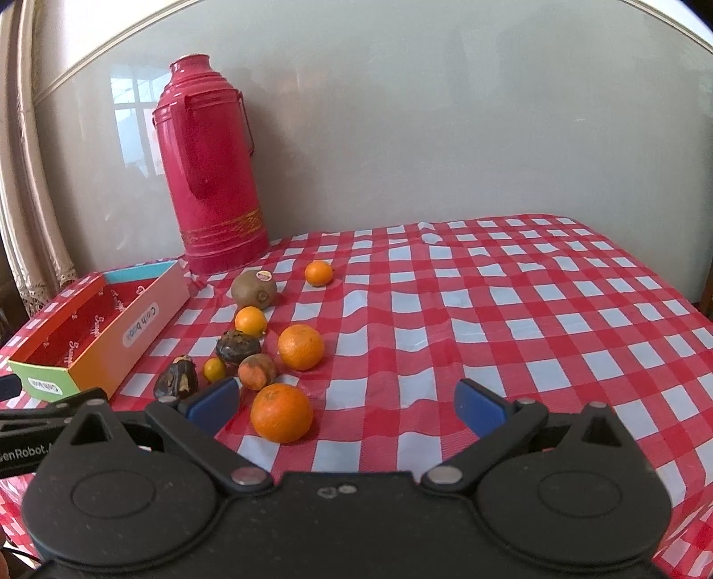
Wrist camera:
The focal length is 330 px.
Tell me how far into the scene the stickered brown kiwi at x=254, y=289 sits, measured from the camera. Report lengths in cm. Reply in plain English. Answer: The range from the camera to the stickered brown kiwi at x=254, y=289 is 37.2 centimeters.
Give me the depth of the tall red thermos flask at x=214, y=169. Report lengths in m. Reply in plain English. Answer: In this image, the depth of the tall red thermos flask at x=214, y=169 is roughly 0.445 meters.
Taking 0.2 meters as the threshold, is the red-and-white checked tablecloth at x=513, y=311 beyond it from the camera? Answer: Yes.
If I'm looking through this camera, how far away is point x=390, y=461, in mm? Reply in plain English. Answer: Measured from the camera, point x=390, y=461 is 192 millimeters away.
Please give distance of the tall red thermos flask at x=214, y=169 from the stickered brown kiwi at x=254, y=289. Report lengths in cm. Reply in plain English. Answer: A string stretched from the tall red thermos flask at x=214, y=169 to the stickered brown kiwi at x=254, y=289 would measure 22.2 centimeters.
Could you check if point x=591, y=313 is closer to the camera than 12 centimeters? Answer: No.
